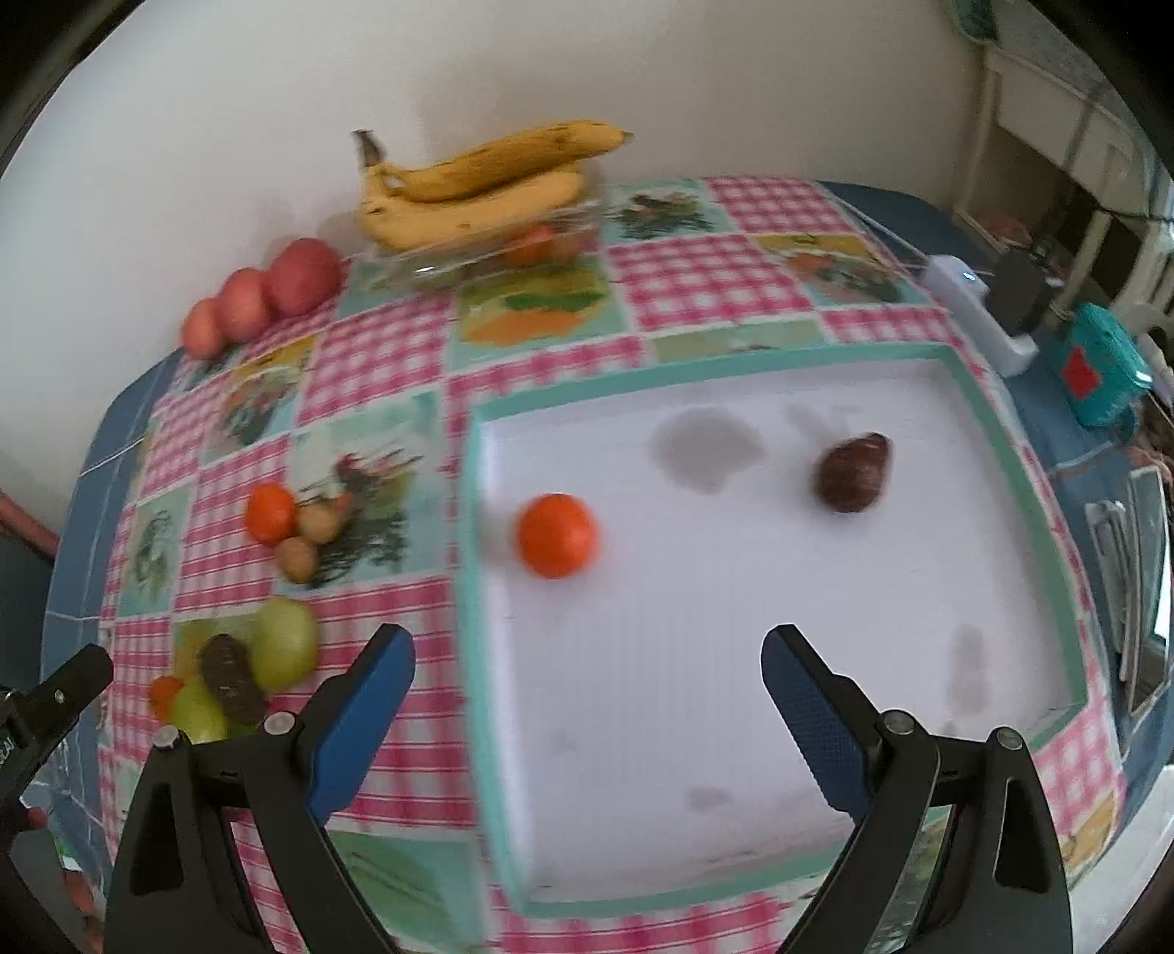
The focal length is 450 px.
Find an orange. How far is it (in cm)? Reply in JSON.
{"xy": [556, 525], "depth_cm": 18.0}
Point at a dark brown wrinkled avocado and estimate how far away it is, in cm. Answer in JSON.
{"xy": [850, 475], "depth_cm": 17.4}
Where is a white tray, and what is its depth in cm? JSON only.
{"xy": [642, 773], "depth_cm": 15.8}
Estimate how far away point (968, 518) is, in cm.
18.0
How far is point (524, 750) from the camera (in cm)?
16.7
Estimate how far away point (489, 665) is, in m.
0.175
